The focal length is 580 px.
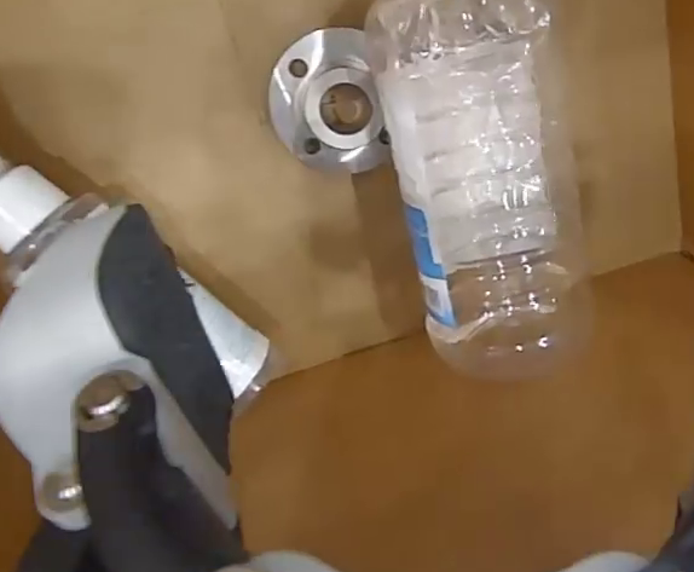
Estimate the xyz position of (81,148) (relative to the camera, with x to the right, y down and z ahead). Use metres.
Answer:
(-0.097, -0.051, 0.226)

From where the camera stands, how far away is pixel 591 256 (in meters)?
0.258

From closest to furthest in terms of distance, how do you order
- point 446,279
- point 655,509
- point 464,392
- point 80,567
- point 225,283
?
point 80,567
point 655,509
point 446,279
point 464,392
point 225,283

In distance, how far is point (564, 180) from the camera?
19.0 centimetres

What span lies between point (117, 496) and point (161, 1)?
0.183m

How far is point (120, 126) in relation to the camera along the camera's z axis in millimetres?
223

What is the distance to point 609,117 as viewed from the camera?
0.234 meters

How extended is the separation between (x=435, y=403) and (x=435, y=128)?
104 mm

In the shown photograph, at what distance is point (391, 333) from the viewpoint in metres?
0.264

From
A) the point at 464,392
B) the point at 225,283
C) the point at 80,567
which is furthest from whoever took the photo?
the point at 225,283

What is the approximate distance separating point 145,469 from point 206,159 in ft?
0.548

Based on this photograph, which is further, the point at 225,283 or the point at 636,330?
the point at 225,283

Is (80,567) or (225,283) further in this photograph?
(225,283)

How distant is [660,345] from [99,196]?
0.218 metres

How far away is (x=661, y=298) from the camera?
232 millimetres

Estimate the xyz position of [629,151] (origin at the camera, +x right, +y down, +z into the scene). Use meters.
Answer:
(0.126, -0.060, 0.240)

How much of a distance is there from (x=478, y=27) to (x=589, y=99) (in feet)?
0.297

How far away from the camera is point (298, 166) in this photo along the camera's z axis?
235mm

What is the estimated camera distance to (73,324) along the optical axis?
0.308ft

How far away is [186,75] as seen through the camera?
21.8cm

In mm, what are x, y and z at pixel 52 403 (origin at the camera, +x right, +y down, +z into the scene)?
(-42, 17, 93)

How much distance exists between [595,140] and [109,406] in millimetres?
221

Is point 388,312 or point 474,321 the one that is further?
point 388,312
